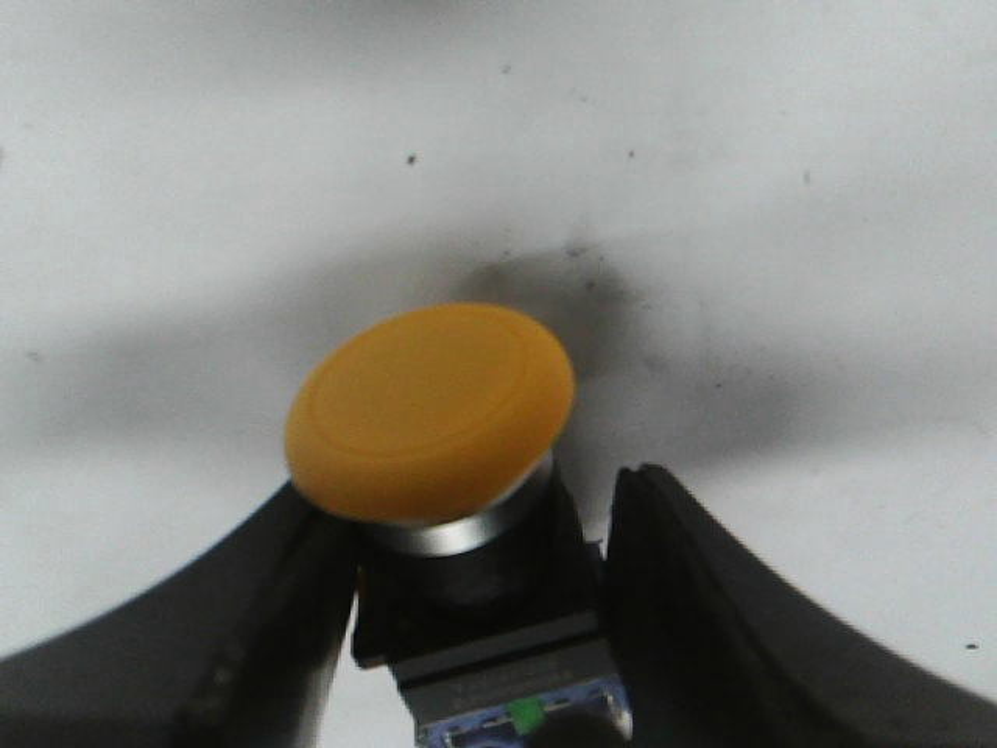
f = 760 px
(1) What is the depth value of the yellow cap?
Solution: The distance from the camera to the yellow cap comes out to 3.7 inches.
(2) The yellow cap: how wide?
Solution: The yellow cap is approximately 1.5 inches in width.
